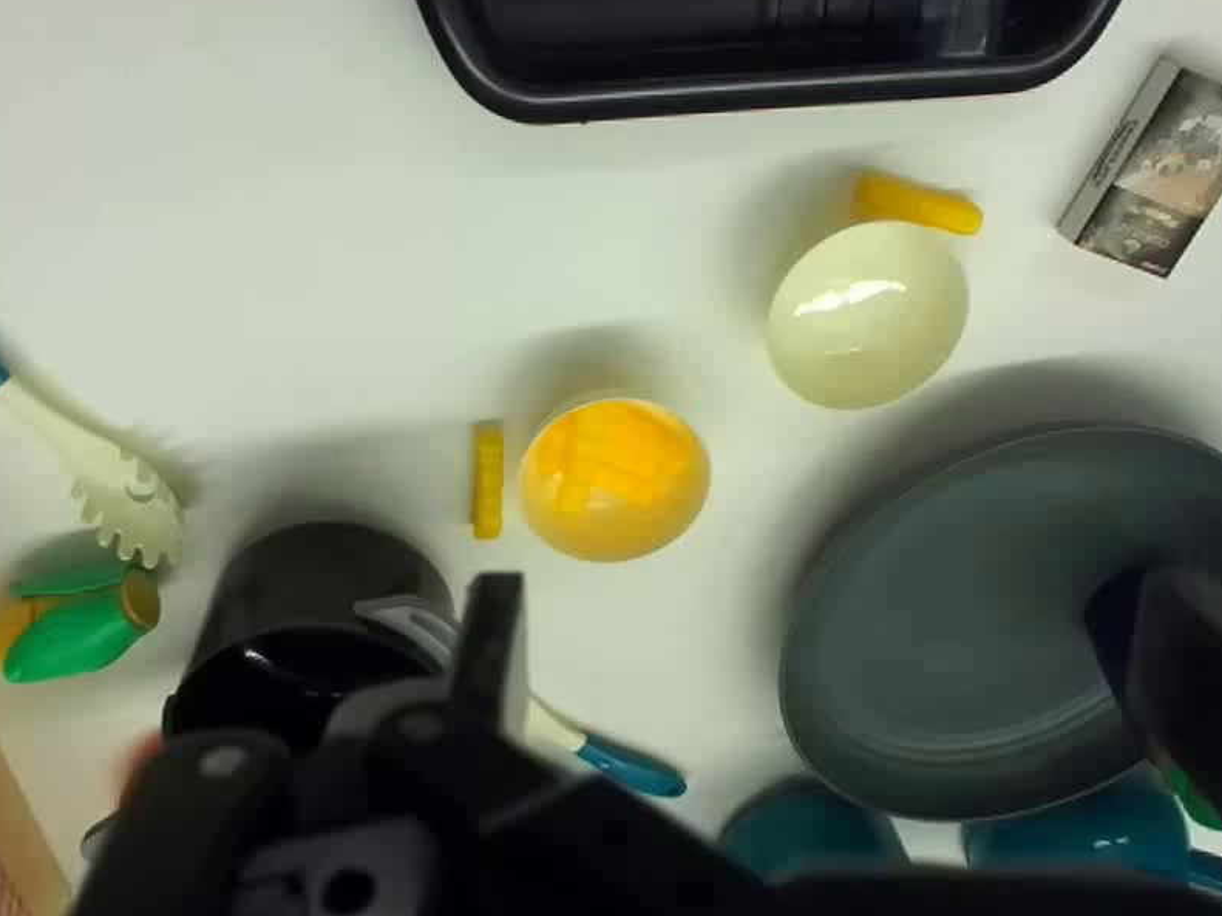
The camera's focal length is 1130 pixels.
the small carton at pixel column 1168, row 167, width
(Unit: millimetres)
Approximately 49 mm

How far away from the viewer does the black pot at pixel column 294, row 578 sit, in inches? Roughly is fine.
Approximately 18 in

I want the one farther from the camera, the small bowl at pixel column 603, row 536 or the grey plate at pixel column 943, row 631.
The grey plate

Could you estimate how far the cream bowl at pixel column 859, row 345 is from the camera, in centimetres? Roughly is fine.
Approximately 48 cm

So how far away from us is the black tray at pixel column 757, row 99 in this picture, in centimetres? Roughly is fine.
Approximately 40 cm

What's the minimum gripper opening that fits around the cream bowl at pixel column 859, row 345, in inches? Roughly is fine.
Approximately 3 in

